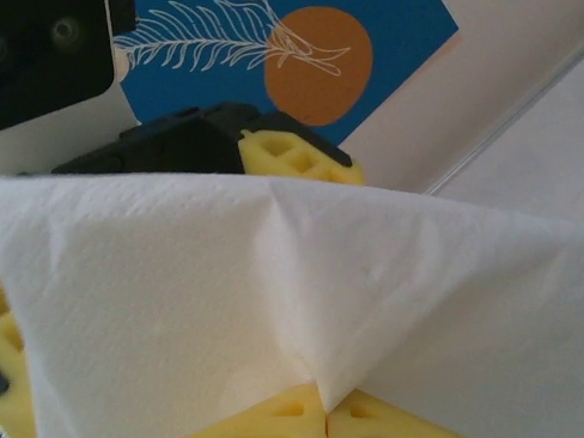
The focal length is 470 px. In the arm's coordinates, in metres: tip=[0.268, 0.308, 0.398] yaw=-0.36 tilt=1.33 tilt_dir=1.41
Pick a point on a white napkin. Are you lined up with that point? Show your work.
White napkin: at (175, 299)
Going straight down, the gripper lands at: (329, 408)
Gap right in the image: about -0.008 m
Gap up in the image: about 0.009 m
Image right, in the arm's axes = (cos(yaw), sin(yaw)) = (cos(-0.36), sin(-0.36)) = (0.936, -0.352)
Image up, in the arm's axes = (-sin(yaw), cos(yaw)) = (0.352, 0.936)
Move = gap right * image right + gap up * image up = -0.008 * (0.936, -0.352) + 0.009 * (0.352, 0.936) = (-0.004, 0.011) m
Goal = tip + move = (0.268, 0.308) + (-0.004, 0.011) = (0.264, 0.319) m
Distance to move = sqrt((-0.004)^2 + 0.011^2) = 0.012 m
Lined up (within 0.02 m)? 0.012 < 0.02, so yes
